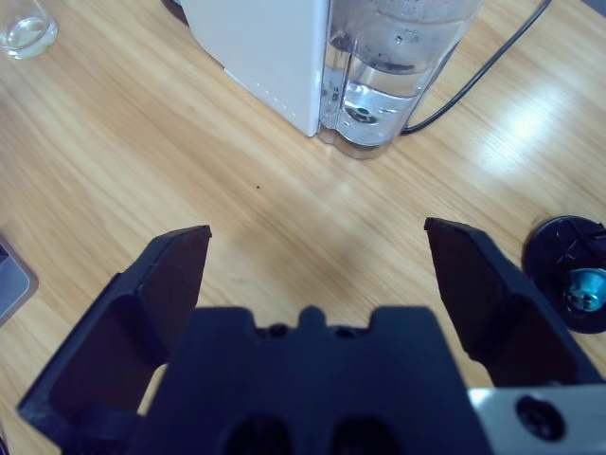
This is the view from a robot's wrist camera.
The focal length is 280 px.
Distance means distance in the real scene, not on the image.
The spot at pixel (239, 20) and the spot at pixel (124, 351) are 25.2 cm apart.
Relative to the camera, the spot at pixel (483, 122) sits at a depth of 30.1 cm.
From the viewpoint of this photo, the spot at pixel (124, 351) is 7.1 cm away.
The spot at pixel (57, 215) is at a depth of 25.9 cm.
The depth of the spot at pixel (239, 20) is 22.0 cm.
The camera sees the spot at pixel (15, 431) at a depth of 21.3 cm.
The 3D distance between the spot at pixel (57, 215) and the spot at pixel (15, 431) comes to 18.6 cm.
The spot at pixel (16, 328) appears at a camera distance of 23.3 cm.
